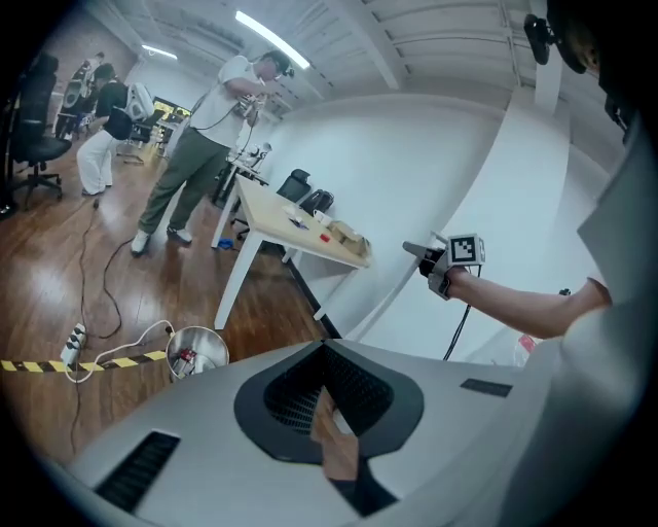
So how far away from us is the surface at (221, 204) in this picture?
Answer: 222.8 cm
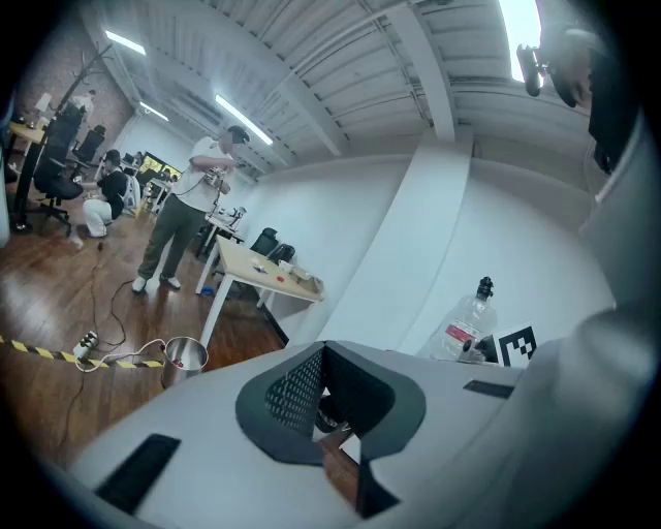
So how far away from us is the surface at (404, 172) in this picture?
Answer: 155.2 cm
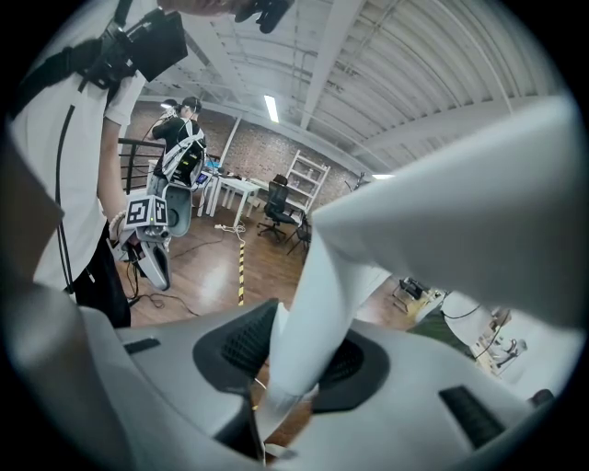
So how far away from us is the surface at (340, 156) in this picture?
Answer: 397.7 cm
